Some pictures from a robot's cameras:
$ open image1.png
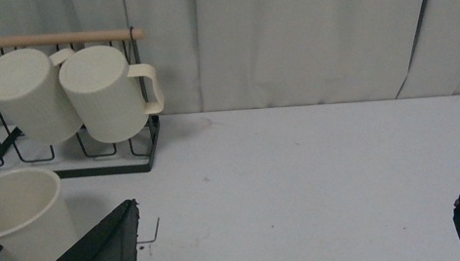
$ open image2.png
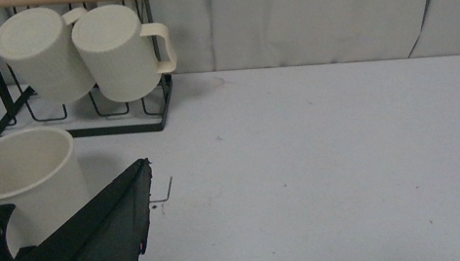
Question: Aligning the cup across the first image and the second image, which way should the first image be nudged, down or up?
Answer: Up.

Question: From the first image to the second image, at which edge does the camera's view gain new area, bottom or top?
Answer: Bottom.

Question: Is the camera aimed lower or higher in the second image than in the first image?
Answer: Lower.

